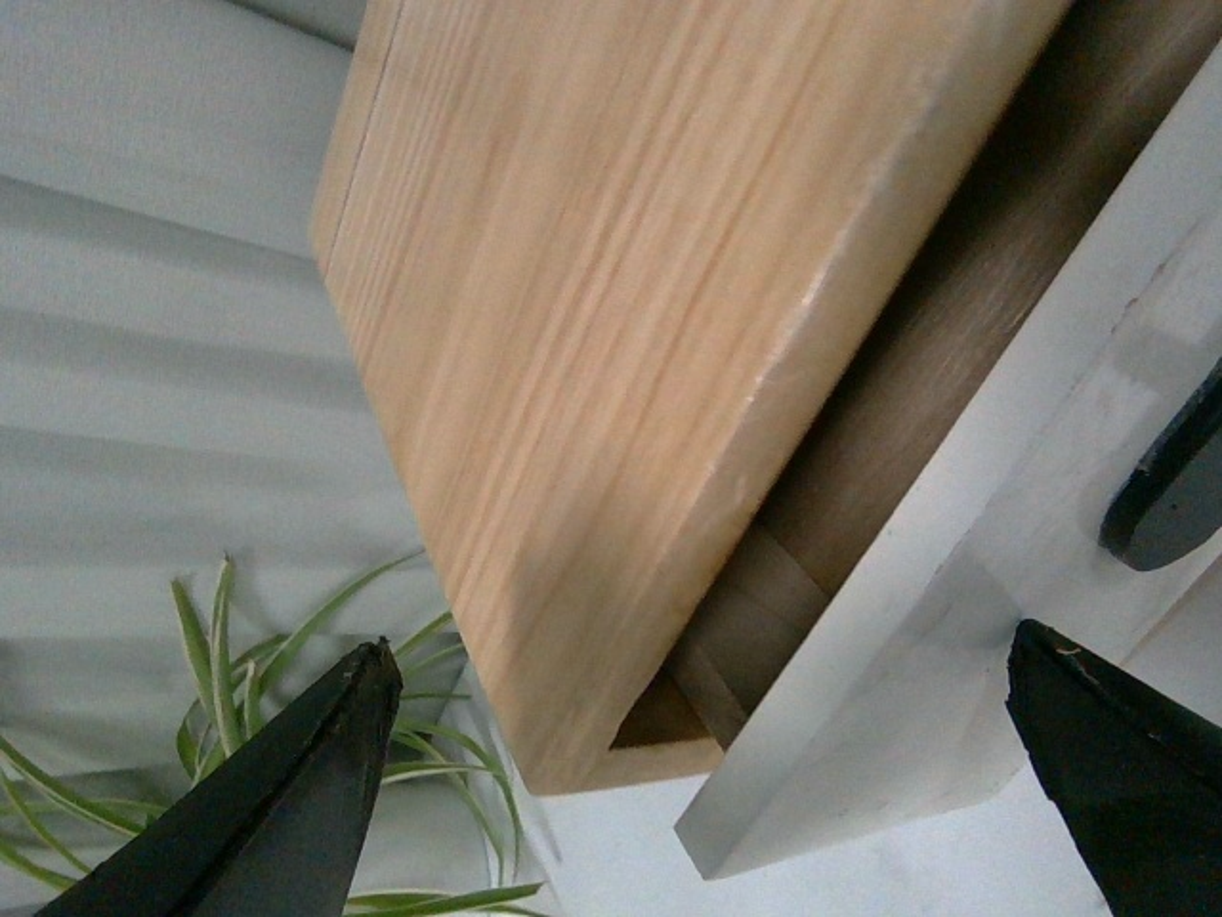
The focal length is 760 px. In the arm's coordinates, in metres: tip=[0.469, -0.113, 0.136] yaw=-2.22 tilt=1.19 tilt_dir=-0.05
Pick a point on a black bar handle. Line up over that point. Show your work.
Black bar handle: pixel (1169, 488)
Going straight down, the gripper lands at: (678, 629)
Offset right in the picture ≈ 0.047 m
Offset up in the picture ≈ 0.016 m
Picture right, in the arm's axes = (cos(yaw), sin(yaw)) = (cos(-2.22), sin(-2.22)) = (-0.605, -0.797)
Picture up, in the arm's axes = (-sin(yaw), cos(yaw)) = (0.797, -0.605)
Move = offset right × picture right + offset up × picture up = 0.047 × (-0.605, -0.797) + 0.016 × (0.797, -0.605) = (-0.016, -0.047) m
Goal = tip + move = (0.469, -0.113) + (-0.016, -0.047) = (0.453, -0.160) m
Length of the move = √((-0.016)² + (-0.047)²) = 0.050 m
Lined up before the move (within 0.02 m)? 0.050 ≥ 0.02, so no
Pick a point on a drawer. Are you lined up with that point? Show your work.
Drawer: pixel (917, 633)
Going straight down, the gripper lands at: (678, 629)
Offset right in the picture ≈ 0.027 m
Offset up in the picture ≈ -0.002 m
Picture right, in the arm's axes = (cos(yaw), sin(yaw)) = (cos(-2.22), sin(-2.22)) = (-0.605, -0.797)
Picture up, in the arm's axes = (-sin(yaw), cos(yaw)) = (0.797, -0.605)
Move = offset right × picture right + offset up × picture up = 0.027 × (-0.605, -0.797) + (-0.002) × (0.797, -0.605) = (-0.018, -0.020) m
Goal = tip + move = (0.469, -0.113) + (-0.018, -0.020) = (0.451, -0.133) m
Length of the move = √((-0.018)² + (-0.020)²) = 0.027 m
Lined up (within 0.02 m)? 0.027 ≥ 0.02, so no
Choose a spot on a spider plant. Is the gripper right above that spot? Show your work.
Spider plant: pixel (251, 669)
Going straight down, the gripper lands at: (678, 629)
Offset right in the picture ≈ -0.434 m
Offset up in the picture ≈ 0.024 m (as if seen from straight overhead; perspective puts the point's pixel below the landing spot)
Picture right, in the arm's axes = (cos(yaw), sin(yaw)) = (cos(-2.22), sin(-2.22)) = (-0.605, -0.797)
Picture up, in the arm's axes = (-sin(yaw), cos(yaw)) = (0.797, -0.605)
Move = offset right × picture right + offset up × picture up = -0.434 × (-0.605, -0.797) + 0.024 × (0.797, -0.605) = (0.282, 0.331) m
Goal = tip + move = (0.469, -0.113) + (0.282, 0.331) = (0.751, 0.218) m
Length of the move = √(0.282² + 0.331²) = 0.435 m
Lined up (within 0.02 m)? 0.435 ≥ 0.02, so no
